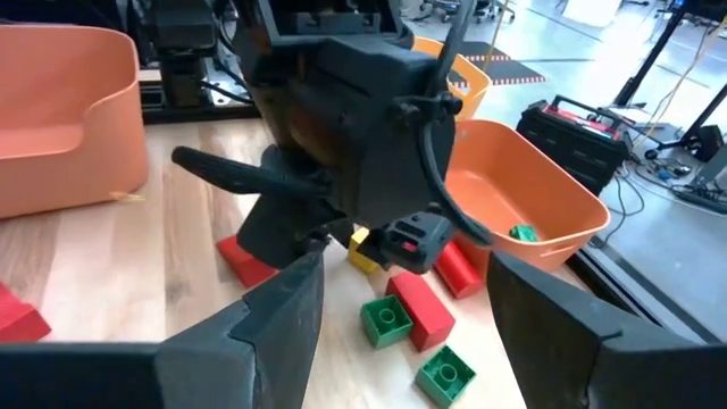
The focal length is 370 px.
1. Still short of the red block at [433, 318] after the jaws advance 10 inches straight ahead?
No
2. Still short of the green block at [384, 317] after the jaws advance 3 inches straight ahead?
Yes
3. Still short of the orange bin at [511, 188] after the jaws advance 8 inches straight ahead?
Yes
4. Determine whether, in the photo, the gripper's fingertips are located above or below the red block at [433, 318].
In the photo, the gripper's fingertips are above the red block at [433, 318].
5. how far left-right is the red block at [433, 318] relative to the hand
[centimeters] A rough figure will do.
4 centimeters right, approximately.
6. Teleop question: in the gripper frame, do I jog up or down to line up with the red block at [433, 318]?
You'd move down.
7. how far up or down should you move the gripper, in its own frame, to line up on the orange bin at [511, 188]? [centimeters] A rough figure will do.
Go 9 centimeters down.
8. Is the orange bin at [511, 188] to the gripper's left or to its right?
Confirmed: right.
